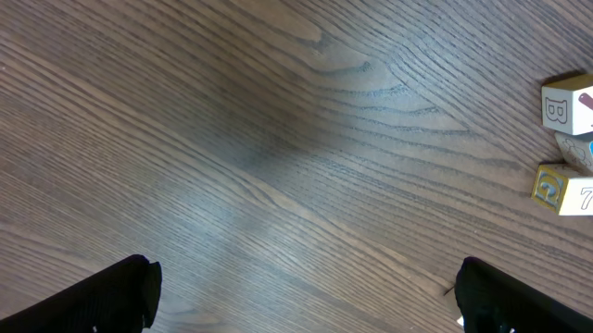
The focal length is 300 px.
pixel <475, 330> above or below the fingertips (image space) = below
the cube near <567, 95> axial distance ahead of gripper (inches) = 4.9
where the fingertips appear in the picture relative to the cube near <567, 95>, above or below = below
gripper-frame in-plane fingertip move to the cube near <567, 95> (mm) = 175 to the right, 29 up
